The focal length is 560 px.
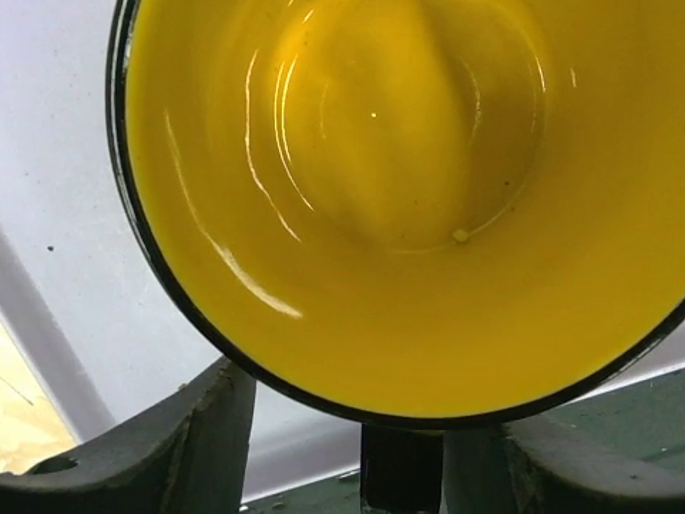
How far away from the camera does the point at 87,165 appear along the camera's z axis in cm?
16.4

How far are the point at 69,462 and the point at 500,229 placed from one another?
0.097 m

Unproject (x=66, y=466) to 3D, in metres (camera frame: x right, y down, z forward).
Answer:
(-0.037, 0.028, 0.072)

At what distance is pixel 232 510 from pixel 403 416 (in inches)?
2.41

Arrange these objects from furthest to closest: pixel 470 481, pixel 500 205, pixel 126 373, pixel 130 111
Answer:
pixel 126 373, pixel 500 205, pixel 470 481, pixel 130 111

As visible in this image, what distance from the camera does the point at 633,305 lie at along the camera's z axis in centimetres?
8.2

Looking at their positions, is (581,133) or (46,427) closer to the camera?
(581,133)

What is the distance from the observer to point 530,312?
0.094 meters

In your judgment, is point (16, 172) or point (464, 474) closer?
point (464, 474)

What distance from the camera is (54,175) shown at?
0.165 metres

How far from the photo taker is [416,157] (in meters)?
0.137

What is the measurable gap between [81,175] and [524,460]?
14.5cm

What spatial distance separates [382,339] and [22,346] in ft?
0.441

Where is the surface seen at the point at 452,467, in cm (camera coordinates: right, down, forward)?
(2.3, 4.5, 11.6)

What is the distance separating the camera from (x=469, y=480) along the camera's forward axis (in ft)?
0.331

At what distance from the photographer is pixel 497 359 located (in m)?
0.088

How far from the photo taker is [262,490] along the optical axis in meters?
0.186

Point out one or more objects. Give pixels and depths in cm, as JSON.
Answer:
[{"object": "yellow-orange cup", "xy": [447, 161], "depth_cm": 13.7}]
